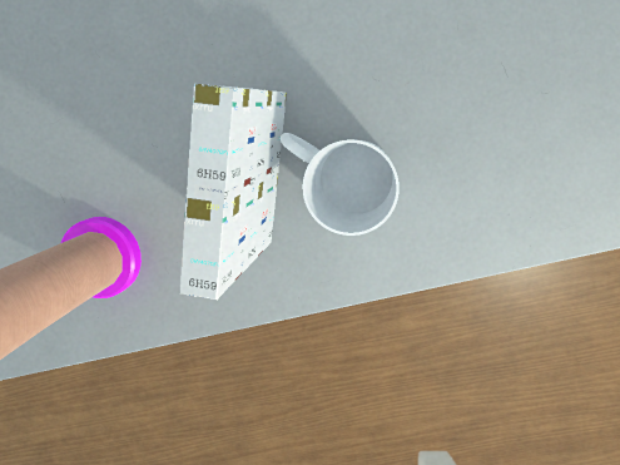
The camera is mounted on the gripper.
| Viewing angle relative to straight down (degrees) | 15° |
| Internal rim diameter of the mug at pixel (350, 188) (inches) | 3.2 in |
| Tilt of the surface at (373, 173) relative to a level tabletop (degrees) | 0° |
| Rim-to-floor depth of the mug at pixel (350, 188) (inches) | 2.8 in |
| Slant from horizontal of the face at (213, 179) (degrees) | 0° |
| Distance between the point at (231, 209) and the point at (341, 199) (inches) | 7.3 in |
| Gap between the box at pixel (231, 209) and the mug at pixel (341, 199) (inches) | 0.3 in |
